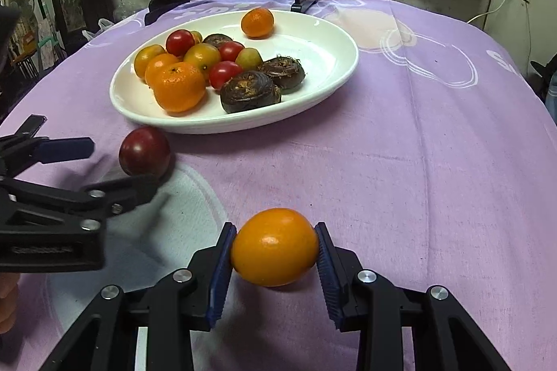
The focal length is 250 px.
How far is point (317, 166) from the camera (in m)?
0.170
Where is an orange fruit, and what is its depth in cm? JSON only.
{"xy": [275, 247], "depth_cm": 9.2}
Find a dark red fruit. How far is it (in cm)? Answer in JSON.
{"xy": [145, 151], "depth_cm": 14.6}
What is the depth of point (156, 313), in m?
0.056
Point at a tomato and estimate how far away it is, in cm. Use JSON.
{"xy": [223, 70], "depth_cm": 20.0}
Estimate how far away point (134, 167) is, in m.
0.146
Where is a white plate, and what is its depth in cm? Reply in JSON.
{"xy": [326, 52], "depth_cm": 25.3}
